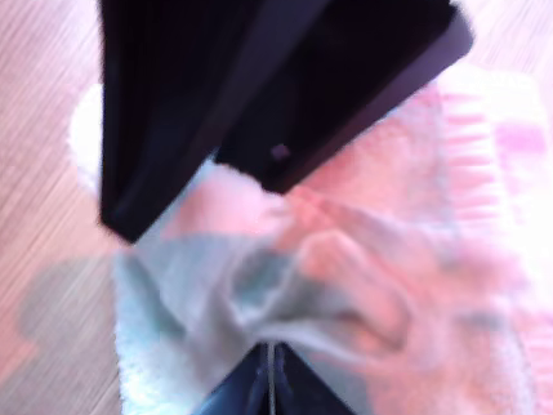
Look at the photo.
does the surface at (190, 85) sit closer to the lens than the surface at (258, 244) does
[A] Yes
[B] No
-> A
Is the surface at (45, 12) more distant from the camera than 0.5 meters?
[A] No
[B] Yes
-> A
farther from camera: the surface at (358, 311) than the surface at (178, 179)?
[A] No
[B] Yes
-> B
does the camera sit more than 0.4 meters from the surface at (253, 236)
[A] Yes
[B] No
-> B
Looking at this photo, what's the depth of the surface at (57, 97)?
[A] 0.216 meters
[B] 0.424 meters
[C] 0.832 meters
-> A
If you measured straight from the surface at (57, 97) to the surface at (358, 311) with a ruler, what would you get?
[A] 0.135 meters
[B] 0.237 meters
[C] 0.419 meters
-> A
